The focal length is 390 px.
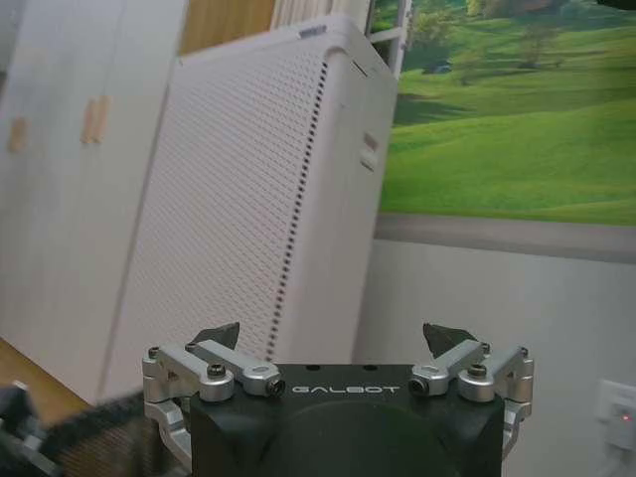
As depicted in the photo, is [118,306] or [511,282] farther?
[118,306]

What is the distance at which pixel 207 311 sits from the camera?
817 mm

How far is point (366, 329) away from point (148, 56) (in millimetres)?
1081

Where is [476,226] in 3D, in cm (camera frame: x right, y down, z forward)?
(43.5, -4.0, 103.7)

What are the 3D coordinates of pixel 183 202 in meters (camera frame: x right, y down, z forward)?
(-0.313, -0.093, 0.929)

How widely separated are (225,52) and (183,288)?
22.48 inches

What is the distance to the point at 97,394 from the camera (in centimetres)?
104.7

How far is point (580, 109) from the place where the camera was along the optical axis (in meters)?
0.941

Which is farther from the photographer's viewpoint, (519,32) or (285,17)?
(285,17)

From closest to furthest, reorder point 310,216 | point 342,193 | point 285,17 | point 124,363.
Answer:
point 310,216
point 342,193
point 124,363
point 285,17

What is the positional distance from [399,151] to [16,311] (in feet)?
4.992

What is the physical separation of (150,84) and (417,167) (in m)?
0.842

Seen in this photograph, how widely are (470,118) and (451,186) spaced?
0.200 m

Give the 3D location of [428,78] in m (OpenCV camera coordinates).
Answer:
(0.354, -0.503, 1.193)

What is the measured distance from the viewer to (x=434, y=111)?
45.73 inches

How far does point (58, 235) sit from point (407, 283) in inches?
47.60

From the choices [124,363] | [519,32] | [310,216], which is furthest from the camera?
[519,32]

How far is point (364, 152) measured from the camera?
2.826ft

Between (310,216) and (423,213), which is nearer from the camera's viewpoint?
(310,216)

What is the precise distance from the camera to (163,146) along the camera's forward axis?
40.32 inches

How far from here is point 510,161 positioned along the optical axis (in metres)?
1.016

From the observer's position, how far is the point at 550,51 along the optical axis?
39.57 inches

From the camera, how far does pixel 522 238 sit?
38.11 inches
